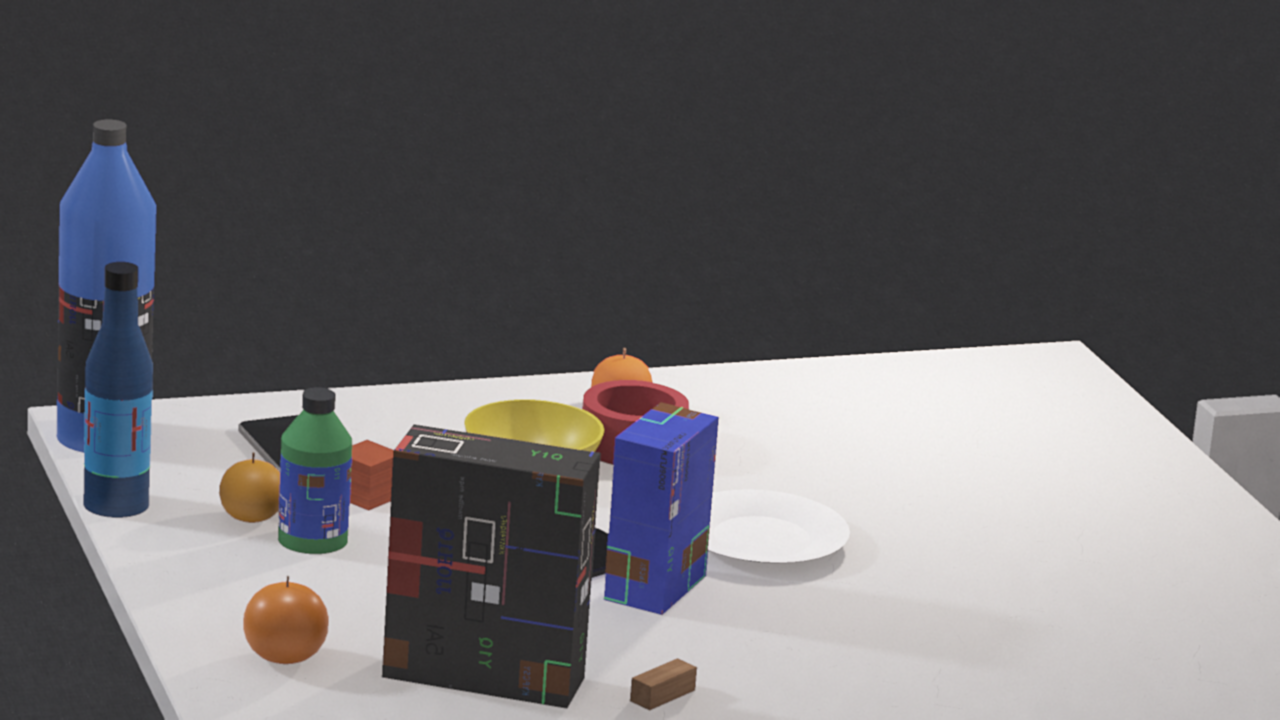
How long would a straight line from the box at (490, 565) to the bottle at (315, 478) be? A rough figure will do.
1 ft

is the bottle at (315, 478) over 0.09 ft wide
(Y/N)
Y

